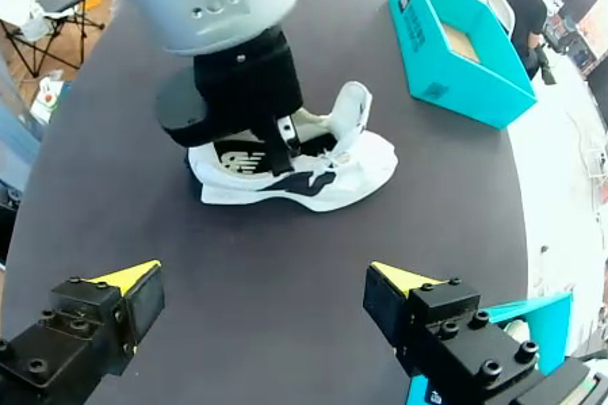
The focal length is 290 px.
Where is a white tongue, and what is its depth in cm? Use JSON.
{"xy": [347, 122], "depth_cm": 31.2}
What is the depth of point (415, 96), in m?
0.51
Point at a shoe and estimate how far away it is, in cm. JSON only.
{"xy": [344, 163], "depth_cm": 34.2}
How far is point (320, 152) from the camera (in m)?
0.34
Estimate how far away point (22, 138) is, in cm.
56.6
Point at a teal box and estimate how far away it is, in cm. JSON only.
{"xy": [488, 91], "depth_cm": 43.0}
